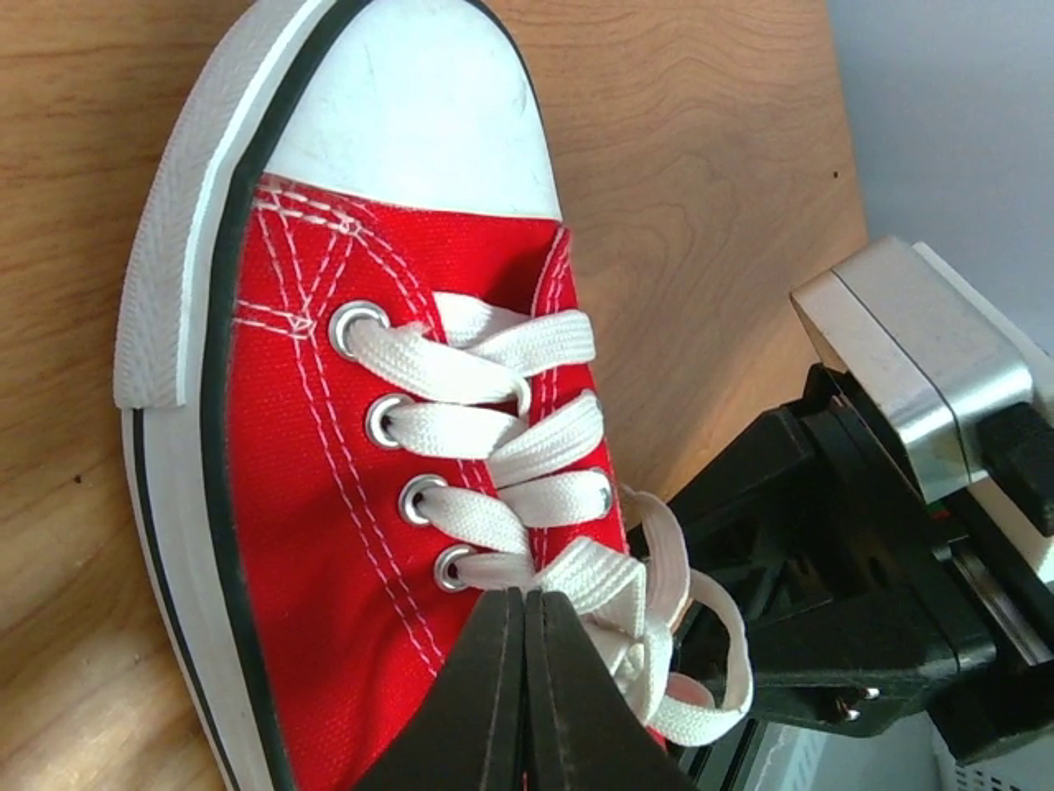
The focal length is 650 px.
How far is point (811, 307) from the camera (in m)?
0.13
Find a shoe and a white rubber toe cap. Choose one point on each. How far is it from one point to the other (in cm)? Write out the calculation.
Shoe: at (364, 424), depth ≈ 10.7 cm
White rubber toe cap: at (415, 114), depth ≈ 10.6 cm
Difference across the image ≈ 5.2 cm
Depth difference = 10.7 − 10.6 = 0.1 cm
Straight-line distance = √(difference across the image² + depth difference²) = √(5.2² + 0.1²) = 5.2 cm
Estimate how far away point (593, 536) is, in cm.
12.2
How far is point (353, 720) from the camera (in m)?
0.10
